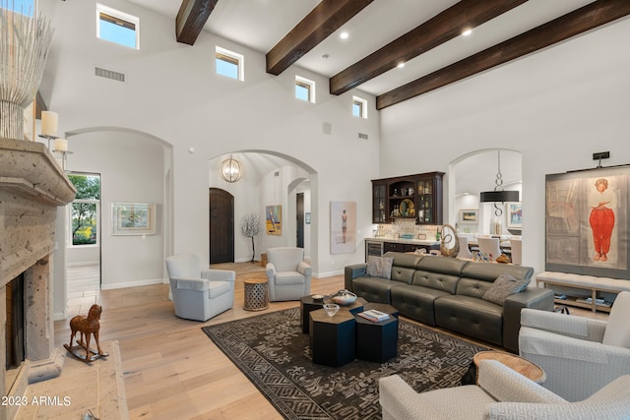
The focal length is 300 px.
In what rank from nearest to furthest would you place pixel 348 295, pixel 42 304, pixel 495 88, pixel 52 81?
pixel 42 304, pixel 348 295, pixel 52 81, pixel 495 88

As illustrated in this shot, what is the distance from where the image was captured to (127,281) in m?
6.20

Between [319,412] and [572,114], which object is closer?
[319,412]

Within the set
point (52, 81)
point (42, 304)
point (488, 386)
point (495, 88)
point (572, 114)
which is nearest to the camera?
point (488, 386)

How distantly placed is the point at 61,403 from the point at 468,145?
7452mm

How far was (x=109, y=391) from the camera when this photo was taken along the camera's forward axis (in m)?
2.04

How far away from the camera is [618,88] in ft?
15.8

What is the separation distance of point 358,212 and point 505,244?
11.5ft

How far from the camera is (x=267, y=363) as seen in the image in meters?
3.05

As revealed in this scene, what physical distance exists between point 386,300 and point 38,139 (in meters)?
5.52

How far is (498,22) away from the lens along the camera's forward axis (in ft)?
17.0

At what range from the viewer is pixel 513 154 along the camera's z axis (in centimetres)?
859

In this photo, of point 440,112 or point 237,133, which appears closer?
point 237,133

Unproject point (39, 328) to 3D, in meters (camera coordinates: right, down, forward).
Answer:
(-1.98, 0.85, 2.19)

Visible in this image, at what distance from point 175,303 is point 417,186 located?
589 centimetres

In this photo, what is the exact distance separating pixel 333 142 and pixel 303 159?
1.06 meters

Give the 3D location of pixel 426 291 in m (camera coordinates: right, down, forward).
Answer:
(1.54, 1.12, 4.19)

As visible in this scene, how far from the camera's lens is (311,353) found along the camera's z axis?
10.5ft

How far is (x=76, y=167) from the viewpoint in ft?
19.3

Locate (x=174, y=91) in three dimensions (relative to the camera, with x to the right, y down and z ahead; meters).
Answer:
(-2.47, -2.08, 5.37)

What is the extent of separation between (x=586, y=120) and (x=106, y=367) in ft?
23.9

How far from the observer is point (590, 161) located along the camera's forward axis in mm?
5078

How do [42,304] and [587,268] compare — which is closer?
[42,304]
